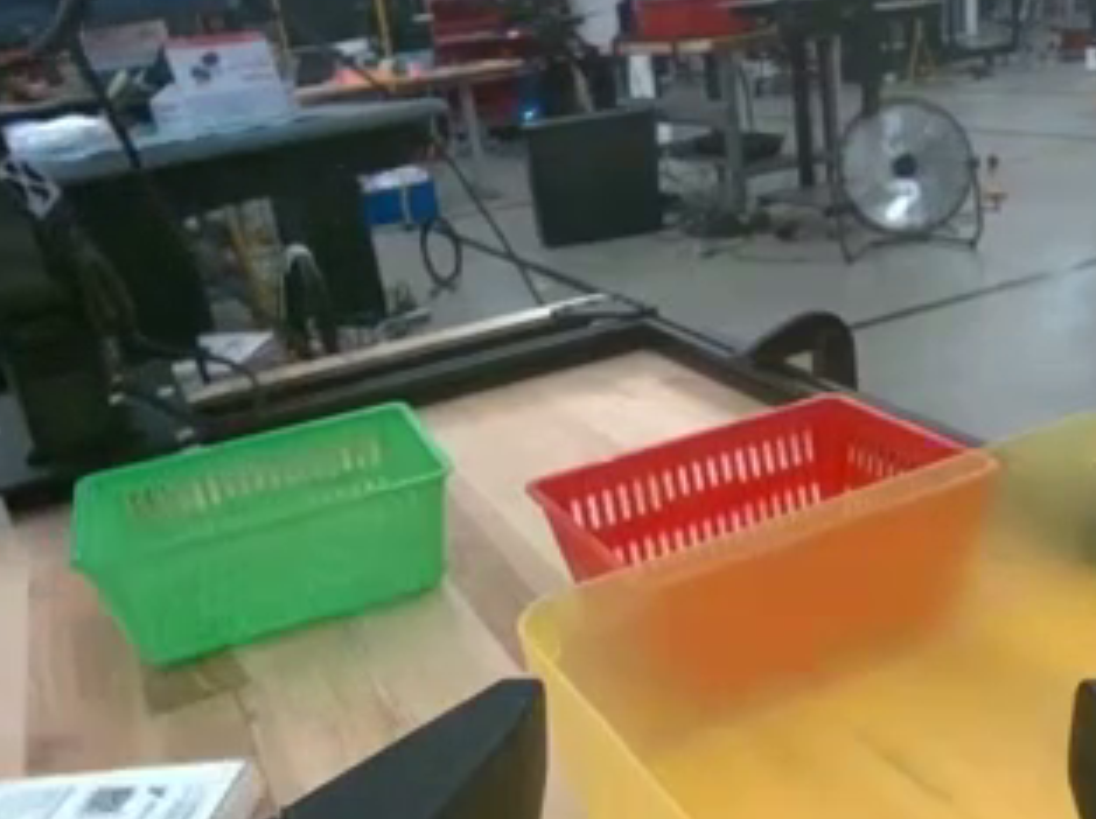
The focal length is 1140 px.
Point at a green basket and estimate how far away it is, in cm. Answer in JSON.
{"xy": [246, 537], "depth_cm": 45.9}
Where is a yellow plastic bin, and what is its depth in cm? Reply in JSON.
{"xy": [828, 810], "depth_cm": 34.7}
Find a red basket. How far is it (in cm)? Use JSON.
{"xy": [681, 495], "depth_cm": 48.4}
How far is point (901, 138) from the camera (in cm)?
445.1
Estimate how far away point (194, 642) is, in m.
0.469
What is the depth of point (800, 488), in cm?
50.9
